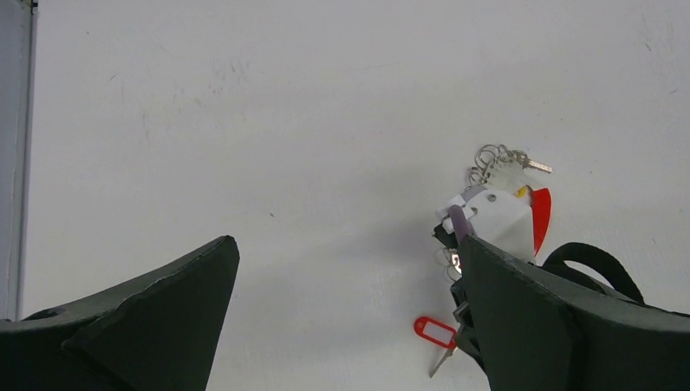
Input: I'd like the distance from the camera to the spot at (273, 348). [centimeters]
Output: Approximately 40.5cm
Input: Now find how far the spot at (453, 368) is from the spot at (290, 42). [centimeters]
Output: Approximately 44.8cm
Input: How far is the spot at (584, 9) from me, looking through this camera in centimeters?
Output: Approximately 50.2cm
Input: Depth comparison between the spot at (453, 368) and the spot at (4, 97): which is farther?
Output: The spot at (4, 97)
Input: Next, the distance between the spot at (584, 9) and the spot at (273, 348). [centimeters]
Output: Approximately 59.1cm
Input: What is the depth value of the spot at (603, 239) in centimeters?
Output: Approximately 41.9cm
